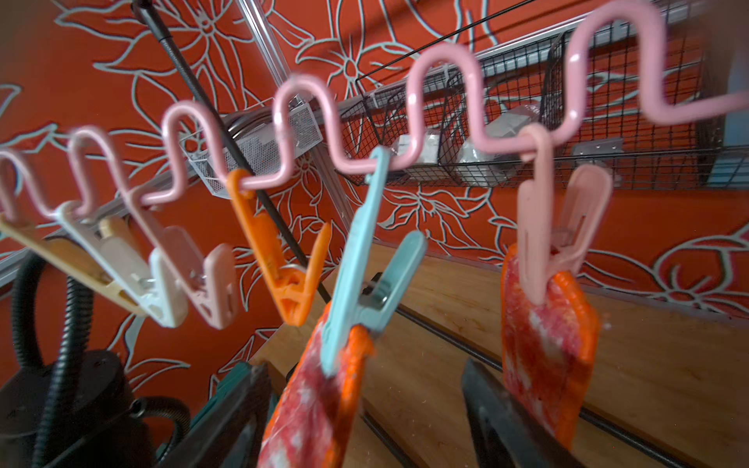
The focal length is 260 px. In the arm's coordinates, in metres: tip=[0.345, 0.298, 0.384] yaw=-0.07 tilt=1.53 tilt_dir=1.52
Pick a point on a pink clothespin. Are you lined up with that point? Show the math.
Pink clothespin: at (591, 184)
Spot straight below the gripper: (368, 377)
Error right in the picture ≈ 0.119 m
Error up in the picture ≈ 0.064 m
Picture right, in the arm's axes = (cos(yaw), sin(yaw)) = (cos(-0.07), sin(-0.07)) = (0.998, -0.070)
Picture up, in the arm's axes = (-sin(yaw), cos(yaw)) = (0.070, 0.998)
Move = error right * picture right + error up * picture up = 0.119 * (0.998, -0.070) + 0.064 * (0.070, 0.998) = (0.123, 0.056) m
Goal = tip + move = (0.345, 0.298) + (0.123, 0.056) = (0.468, 0.354) m
Length of the move = sqrt(0.123^2 + 0.056^2) = 0.135 m
Lined up (within 0.02 m)? 0.135 >= 0.02, so no
